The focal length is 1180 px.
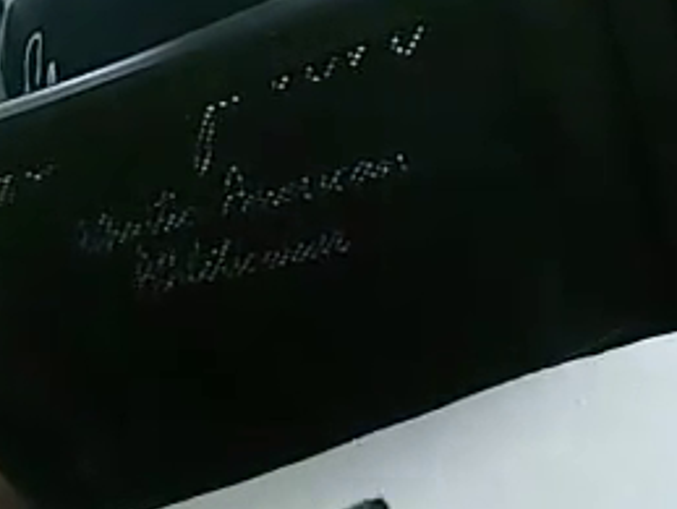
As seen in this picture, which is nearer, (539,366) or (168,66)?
(168,66)

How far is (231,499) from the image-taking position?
19.24 inches

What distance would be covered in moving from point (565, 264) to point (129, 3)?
0.39m

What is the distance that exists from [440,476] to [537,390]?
0.199 ft

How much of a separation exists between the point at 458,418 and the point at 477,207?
6.09 inches

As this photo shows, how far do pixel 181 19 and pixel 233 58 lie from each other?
1.143ft

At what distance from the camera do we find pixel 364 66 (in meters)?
0.53

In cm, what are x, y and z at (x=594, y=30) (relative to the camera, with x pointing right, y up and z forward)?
(11.9, 10.4, 54.8)

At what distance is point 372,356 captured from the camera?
25.47 inches

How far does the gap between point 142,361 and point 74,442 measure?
86 millimetres

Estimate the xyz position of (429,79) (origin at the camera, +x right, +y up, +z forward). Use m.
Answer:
(0.042, 0.080, 0.543)

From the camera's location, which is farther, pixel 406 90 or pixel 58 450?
pixel 58 450

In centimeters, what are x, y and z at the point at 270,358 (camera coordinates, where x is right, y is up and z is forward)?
(-3.7, -5.7, 64.2)

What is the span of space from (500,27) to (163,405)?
28.5 centimetres

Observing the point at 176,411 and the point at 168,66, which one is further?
the point at 176,411

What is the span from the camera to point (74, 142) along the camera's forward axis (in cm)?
53.5

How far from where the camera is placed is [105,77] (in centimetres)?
51.0

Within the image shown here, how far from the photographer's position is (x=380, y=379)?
0.66m

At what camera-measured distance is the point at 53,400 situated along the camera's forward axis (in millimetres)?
666

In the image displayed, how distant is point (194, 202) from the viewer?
0.57 metres

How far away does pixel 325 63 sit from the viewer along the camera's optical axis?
520 millimetres
